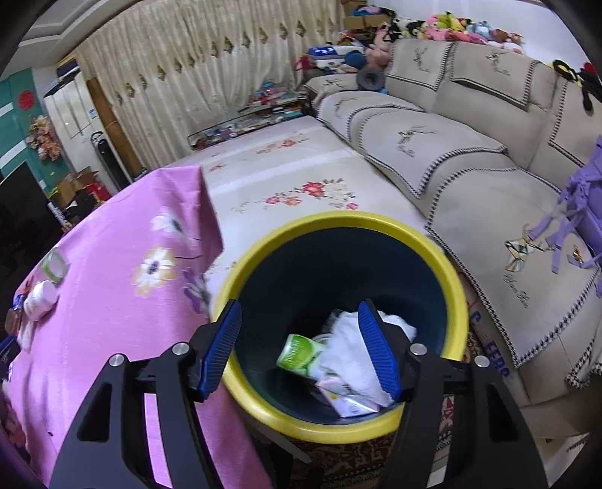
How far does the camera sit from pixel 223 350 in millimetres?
85

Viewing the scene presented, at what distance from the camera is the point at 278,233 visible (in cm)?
25.6

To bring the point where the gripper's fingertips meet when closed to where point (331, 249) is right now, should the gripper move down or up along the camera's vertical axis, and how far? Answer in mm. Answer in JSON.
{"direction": "up", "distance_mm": 33}

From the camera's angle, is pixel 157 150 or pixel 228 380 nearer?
pixel 228 380

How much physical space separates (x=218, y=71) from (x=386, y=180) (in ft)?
7.339

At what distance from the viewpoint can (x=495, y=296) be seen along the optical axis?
1.488ft

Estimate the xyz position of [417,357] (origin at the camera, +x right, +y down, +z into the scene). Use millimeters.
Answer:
(41, 39, 66)

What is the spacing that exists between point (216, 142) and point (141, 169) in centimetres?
113.6

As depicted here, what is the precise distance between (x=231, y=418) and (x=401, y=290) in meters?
0.217

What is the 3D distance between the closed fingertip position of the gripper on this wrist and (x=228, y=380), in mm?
94

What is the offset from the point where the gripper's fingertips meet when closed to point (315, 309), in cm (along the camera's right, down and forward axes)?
(2.1, 5.1, 18.2)

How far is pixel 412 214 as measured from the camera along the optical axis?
0.871 meters

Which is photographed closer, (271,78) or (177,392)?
(177,392)

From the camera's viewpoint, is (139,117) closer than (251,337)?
No

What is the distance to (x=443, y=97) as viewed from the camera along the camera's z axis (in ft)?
3.203

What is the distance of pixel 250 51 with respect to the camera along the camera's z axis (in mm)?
1777

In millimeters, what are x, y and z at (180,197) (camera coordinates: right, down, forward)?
(-190, -78, 327)

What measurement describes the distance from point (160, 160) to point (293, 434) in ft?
9.988

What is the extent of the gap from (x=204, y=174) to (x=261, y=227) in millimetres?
915

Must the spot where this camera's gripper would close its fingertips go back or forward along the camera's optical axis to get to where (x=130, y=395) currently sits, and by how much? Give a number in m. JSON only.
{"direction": "back", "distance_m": 0.080}

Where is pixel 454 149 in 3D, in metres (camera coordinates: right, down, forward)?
(0.571, -0.357, 0.658)

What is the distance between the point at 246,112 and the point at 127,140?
4.995 ft

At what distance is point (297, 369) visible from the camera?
0.242 m

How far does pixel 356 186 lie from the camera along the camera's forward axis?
1079mm

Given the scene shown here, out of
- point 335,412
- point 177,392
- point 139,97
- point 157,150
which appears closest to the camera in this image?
point 177,392

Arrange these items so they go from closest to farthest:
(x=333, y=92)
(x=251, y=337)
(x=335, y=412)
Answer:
(x=335, y=412) → (x=251, y=337) → (x=333, y=92)

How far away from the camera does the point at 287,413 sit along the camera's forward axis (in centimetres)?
14.3
